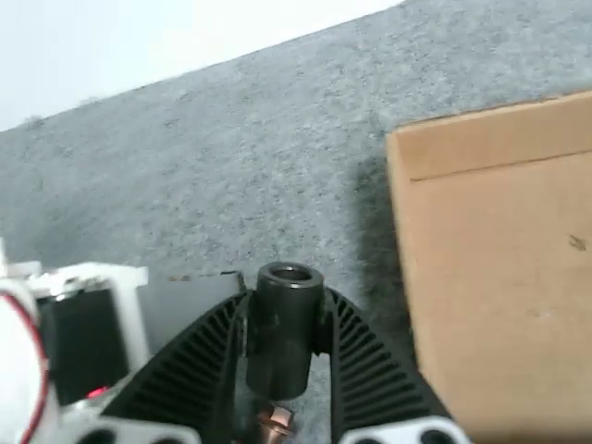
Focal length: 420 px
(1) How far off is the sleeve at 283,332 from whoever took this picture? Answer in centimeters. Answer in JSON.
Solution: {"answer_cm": 11.8}
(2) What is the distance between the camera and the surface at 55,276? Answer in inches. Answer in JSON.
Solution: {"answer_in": 4.8}
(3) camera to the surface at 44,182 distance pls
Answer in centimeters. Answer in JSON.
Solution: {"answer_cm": 34.2}
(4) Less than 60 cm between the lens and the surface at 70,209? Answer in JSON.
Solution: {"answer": true}
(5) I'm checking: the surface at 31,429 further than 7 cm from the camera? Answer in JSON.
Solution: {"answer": true}
